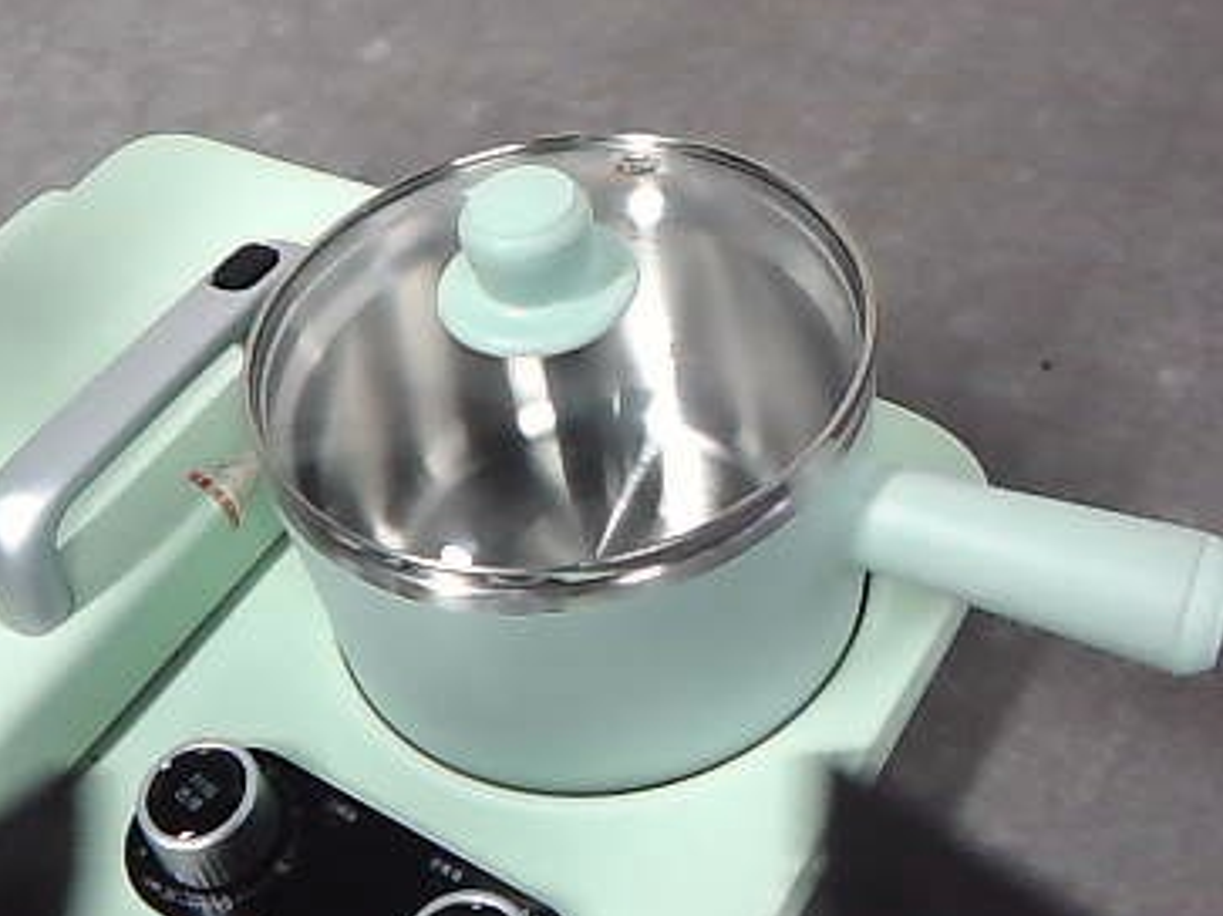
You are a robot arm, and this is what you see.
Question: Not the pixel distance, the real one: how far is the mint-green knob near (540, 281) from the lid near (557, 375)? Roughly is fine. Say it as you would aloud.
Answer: two centimetres

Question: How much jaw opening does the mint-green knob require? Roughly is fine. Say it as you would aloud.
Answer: four centimetres

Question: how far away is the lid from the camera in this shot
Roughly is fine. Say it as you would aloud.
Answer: thirty-six centimetres

